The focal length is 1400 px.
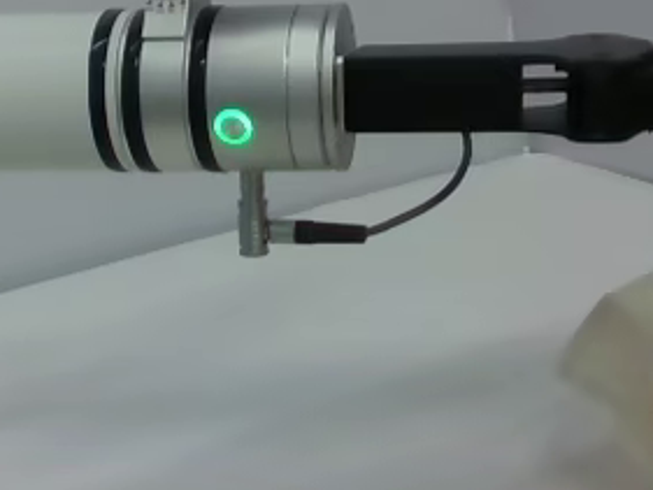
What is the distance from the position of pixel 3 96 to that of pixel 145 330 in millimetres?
304

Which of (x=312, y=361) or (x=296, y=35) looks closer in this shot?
(x=296, y=35)

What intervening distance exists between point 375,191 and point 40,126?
1.624 ft

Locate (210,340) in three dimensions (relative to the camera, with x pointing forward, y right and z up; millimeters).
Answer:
(725, -60, -49)

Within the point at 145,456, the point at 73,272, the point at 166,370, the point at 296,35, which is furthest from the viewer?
the point at 73,272

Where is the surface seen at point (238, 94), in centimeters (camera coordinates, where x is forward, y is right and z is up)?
(45.1, -2.8, 4.9)

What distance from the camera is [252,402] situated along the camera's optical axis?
0.642m

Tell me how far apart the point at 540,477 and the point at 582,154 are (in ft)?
1.391

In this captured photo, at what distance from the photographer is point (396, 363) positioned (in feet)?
2.162

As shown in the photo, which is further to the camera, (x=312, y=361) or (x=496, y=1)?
(x=496, y=1)

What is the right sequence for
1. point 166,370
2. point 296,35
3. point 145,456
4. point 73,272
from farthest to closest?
point 73,272, point 166,370, point 145,456, point 296,35

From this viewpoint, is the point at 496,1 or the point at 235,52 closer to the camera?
the point at 235,52

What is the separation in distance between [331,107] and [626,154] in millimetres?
467

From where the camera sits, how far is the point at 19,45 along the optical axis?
46.8cm

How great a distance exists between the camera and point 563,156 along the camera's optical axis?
0.949m

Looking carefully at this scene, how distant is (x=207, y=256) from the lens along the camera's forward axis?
0.858m

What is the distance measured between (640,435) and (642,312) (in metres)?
0.087

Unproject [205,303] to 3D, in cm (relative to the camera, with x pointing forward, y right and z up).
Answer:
(78.0, -6.7, -3.2)

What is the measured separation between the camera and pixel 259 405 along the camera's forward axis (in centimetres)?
63.8

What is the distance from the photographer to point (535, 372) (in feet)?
2.059

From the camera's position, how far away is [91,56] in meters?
0.460

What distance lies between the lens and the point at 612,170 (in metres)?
0.897
